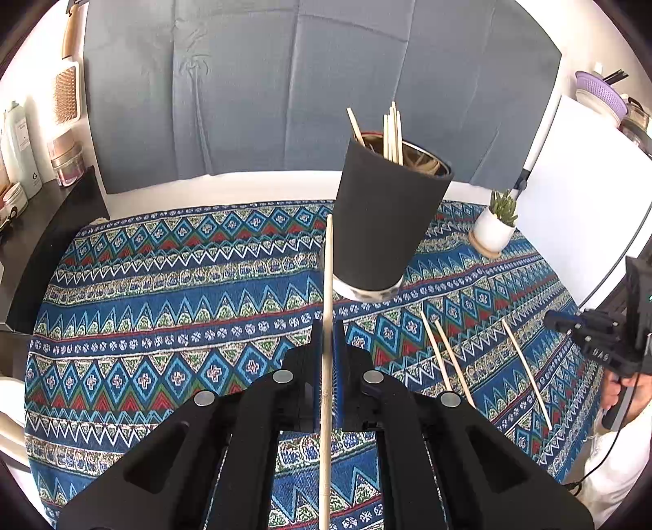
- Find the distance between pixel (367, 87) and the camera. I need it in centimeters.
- 36.9 cm.
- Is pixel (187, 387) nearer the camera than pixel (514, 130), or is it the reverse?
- Pixel (187, 387).
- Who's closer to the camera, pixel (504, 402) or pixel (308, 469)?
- Pixel (308, 469).
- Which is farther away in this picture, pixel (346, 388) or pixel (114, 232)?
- Pixel (114, 232).
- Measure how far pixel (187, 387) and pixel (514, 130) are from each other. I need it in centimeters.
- 91.2 cm.
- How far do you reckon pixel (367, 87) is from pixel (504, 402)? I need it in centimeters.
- 53.4 cm.
